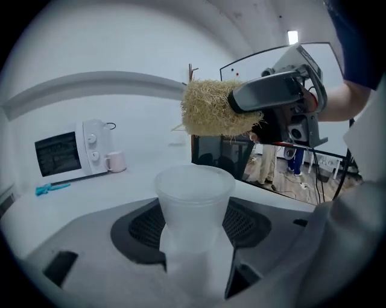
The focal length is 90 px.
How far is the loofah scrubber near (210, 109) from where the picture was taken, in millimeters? 76 mm
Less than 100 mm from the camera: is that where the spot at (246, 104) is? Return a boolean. true
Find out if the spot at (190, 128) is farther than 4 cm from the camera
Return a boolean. true
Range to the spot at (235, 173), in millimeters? 547 mm
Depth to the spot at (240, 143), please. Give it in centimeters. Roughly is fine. 54 cm
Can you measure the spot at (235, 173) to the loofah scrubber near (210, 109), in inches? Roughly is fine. 22 in
